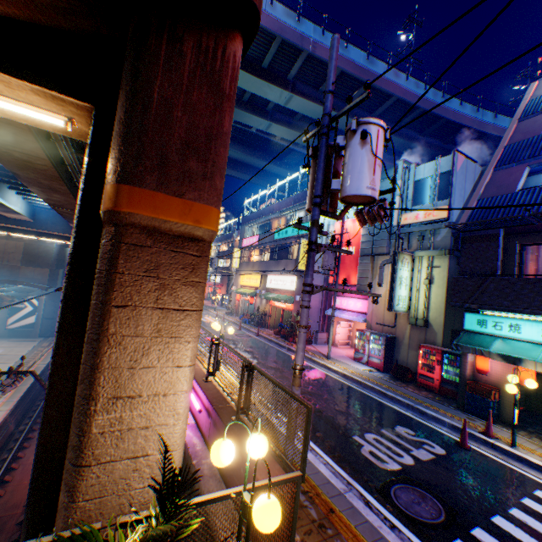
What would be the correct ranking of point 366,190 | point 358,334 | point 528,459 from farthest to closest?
point 358,334 → point 528,459 → point 366,190

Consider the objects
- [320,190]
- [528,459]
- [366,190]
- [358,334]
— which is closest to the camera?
[366,190]

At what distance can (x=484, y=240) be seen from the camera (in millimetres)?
10414

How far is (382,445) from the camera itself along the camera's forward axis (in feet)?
26.4

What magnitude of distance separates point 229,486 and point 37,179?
15433 mm

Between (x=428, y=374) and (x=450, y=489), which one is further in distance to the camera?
(x=428, y=374)

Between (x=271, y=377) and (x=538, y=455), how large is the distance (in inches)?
362

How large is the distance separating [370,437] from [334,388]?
4.08 meters

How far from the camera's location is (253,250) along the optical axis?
33.1 m

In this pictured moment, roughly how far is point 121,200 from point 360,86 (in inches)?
1227

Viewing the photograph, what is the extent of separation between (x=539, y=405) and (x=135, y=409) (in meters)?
16.5

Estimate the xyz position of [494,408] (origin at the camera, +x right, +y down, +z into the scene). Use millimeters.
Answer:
(8820, 5439, 10711)

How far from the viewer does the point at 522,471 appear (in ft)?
25.0

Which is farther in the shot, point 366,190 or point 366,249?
point 366,249

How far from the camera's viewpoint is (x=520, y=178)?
1091cm

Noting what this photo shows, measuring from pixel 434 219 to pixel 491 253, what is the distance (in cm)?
515

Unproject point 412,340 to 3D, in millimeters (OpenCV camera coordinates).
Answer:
(8003, 3894, 15289)

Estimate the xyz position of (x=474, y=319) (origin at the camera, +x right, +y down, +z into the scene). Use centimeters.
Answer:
(836, 200, 1112)

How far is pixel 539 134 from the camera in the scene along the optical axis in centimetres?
1184

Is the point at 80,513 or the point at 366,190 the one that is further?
the point at 366,190

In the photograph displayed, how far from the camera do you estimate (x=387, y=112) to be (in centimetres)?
2969

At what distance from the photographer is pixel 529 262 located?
1036cm

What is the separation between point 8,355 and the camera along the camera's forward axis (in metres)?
27.7
